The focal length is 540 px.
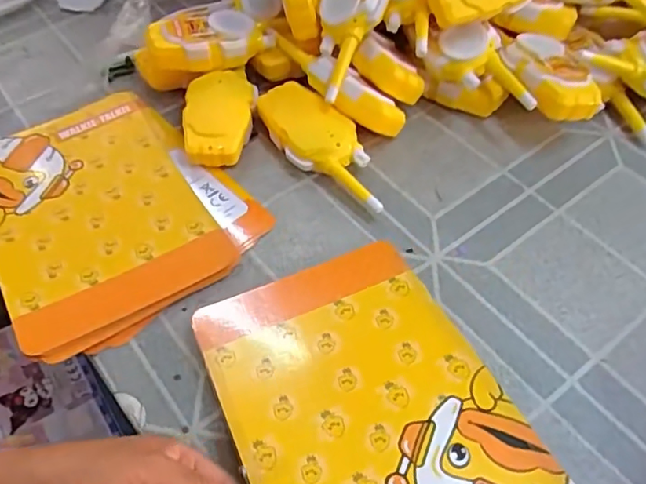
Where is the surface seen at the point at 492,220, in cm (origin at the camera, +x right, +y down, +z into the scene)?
(14.8, -1.8, 47.9)

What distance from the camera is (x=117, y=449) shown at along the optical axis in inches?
11.59

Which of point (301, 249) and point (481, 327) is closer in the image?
point (481, 327)

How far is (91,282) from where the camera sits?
0.428m

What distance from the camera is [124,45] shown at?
0.585 meters

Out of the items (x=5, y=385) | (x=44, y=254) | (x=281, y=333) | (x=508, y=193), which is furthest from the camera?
(x=5, y=385)

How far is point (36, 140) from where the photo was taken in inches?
20.61

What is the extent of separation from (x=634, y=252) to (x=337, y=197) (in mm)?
254

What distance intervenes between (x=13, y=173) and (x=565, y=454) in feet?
1.681

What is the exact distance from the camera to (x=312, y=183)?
0.507m

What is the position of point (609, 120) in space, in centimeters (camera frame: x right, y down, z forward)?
(28.1, -11.9, 54.4)

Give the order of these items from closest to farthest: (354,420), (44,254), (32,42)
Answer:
(354,420), (44,254), (32,42)

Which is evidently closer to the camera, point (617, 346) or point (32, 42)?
point (617, 346)

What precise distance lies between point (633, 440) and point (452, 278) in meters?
0.168

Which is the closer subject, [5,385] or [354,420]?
[354,420]

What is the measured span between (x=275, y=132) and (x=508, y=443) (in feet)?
1.088

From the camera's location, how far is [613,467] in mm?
359

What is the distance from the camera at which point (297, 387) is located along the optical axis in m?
0.358

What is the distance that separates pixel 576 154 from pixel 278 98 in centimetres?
29.1

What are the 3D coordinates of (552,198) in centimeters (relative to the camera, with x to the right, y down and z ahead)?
(20.5, -3.8, 49.2)

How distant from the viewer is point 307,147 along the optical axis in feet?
1.612

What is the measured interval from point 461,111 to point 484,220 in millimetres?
137

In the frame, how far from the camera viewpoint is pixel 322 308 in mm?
401
